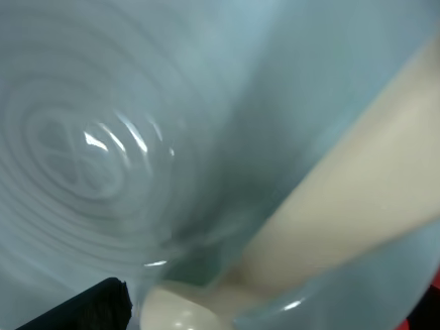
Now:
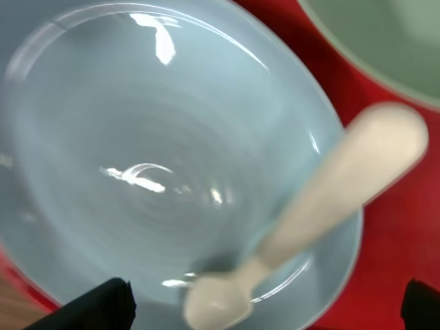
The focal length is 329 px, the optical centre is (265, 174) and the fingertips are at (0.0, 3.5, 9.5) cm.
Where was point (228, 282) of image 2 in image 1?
[197, 301]
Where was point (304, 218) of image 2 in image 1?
[333, 222]
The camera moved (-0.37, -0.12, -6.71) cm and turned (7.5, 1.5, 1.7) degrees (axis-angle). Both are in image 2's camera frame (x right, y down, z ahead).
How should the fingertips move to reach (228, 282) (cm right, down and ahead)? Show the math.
Same point in image 1: (197, 301)
Lens distortion: small
Without the rotation = (197, 301) rotated by (-7.5, -1.5, -1.7) degrees = (188, 357)
Parallax in y = 357 - 282 = 75 px
Pixels from centre = 357 - 174 = 183 px
Depth = (focal length * move down - pixels from centre * move ahead) / parallax = (329 * (-0.12) - 183 * (-6.71)) / 75 = (-39.48 - (-1227.93)) / 75 = 1188.45 / 75 = 15.8 cm
Right of the camera = (x - centre x) * depth / focal length = (228 - 265) * 15.8 / 329 = -1.8 cm
Down from the camera = (y - centre y) * depth / focal length = (282 - 174) * 15.8 / 329 = 5.2 cm
From the fingertips = (right, down, depth) - fingertips = (-1.8, 5.2, 15.8) - (0.0, 3.5, 9.5) = (-1.8, 1.7, 6.3) cm
Between the fingers? no
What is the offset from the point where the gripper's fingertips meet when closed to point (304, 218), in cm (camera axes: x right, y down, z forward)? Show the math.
Same point in image 1: (333, 222)
Lens distortion: small
Without the rotation = (333, 222) rotated by (-7.5, -1.5, -1.7) degrees = (328, 265)
Parallax in y = 265 - 218 = 47 px
Pixels from centre = 265 - 174 = 91 px
Depth = (focal length * move down - pixels from centre * move ahead) / parallax = (329 * (-0.12) - 91 * (-6.71)) / 47 = (-39.48 - (-610.61)) / 47 = 571.13 / 47 = 12.2 cm
Right of the camera = (x - centre x) * depth / focal length = (304 - 265) * 12.2 / 329 = 1.4 cm
Down from the camera = (y - centre y) * depth / focal length = (218 - 174) * 12.2 / 329 = 1.6 cm
From the fingertips = (right, down, depth) - fingertips = (1.4, 1.6, 12.2) - (0.0, 3.5, 9.5) = (1.4, -1.9, 2.7) cm
Between the fingers? no
